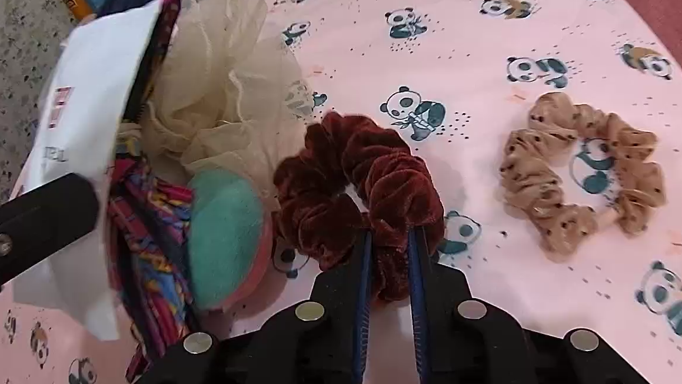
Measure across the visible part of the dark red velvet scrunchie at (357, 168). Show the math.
True span ≈ 6.0 cm
Opposite edges: (320, 267), (400, 137)
Apparent span = √((400 - 320)² + (267 - 137)²) = 153 px
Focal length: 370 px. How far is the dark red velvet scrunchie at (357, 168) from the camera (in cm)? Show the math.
Depth = focal length · true span / apparent span = 370 · 6.0 / 153 = 14.5 cm
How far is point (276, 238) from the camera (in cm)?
15.7
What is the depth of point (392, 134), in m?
0.15
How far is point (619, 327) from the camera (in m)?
0.10
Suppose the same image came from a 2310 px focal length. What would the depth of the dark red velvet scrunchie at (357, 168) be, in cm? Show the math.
Depth = focal length · true span / apparent span = 2310 · 6.0 / 153 = 90.6 cm
